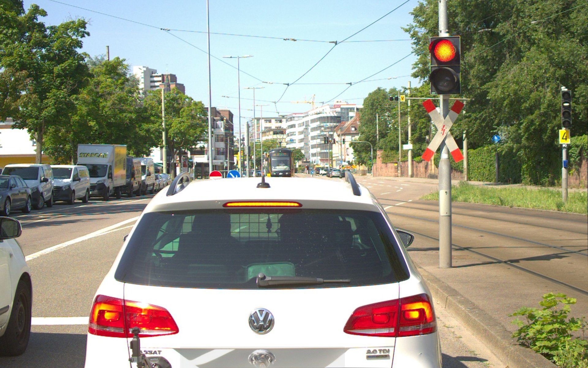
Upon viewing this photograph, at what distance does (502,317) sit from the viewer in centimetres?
952

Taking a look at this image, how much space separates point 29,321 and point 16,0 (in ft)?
91.9

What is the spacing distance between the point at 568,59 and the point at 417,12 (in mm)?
10876

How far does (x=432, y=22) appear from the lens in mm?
59022

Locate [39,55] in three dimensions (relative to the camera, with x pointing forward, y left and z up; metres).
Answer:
(54.84, 13.20, 6.44)

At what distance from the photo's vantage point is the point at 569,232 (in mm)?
20776

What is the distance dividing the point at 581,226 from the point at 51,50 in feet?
138

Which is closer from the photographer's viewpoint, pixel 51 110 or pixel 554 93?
pixel 554 93

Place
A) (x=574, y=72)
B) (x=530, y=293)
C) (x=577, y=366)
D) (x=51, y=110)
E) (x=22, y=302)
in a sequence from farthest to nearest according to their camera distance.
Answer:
(x=51, y=110) → (x=574, y=72) → (x=530, y=293) → (x=22, y=302) → (x=577, y=366)

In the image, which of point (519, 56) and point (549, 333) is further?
point (519, 56)

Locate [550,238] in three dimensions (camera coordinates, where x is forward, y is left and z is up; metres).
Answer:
(19.07, -4.69, -1.05)

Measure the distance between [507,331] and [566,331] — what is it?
1.14 metres

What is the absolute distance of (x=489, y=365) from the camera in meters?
8.06

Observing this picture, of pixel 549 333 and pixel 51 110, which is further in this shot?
pixel 51 110

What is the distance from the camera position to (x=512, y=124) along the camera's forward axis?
213ft

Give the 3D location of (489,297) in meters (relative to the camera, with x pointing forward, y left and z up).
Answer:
(10.81, -2.03, -1.20)

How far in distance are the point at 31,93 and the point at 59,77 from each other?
7.14 metres

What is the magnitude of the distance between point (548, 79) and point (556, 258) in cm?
3827

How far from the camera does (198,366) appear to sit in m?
4.22

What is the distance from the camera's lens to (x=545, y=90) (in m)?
52.4

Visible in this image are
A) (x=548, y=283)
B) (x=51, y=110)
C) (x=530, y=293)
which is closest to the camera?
(x=530, y=293)

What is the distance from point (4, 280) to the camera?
769 centimetres

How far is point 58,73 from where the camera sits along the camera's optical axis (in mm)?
55797
